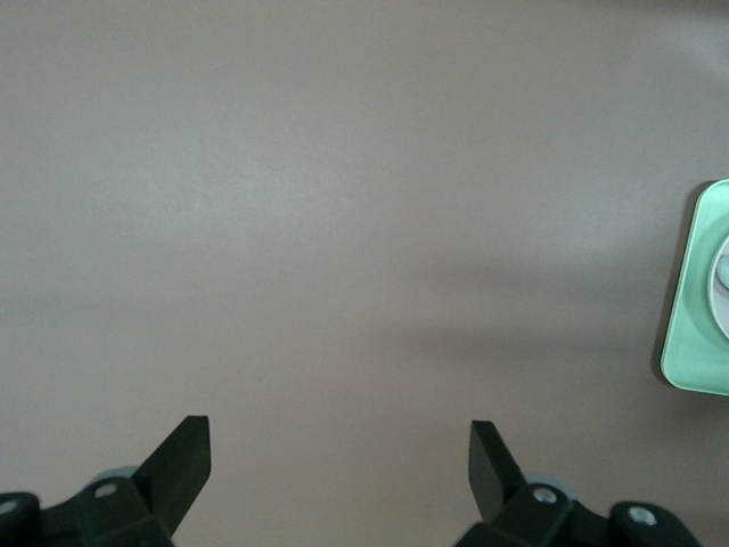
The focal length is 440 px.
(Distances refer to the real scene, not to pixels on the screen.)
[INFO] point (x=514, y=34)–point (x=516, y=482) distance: 0.557 meters.
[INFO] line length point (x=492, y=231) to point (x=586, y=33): 0.260 meters.
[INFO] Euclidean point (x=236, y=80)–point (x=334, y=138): 0.140 meters.
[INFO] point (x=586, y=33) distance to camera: 0.526 meters.
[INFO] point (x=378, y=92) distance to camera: 0.539 meters.
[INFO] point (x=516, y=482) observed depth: 0.114 meters.
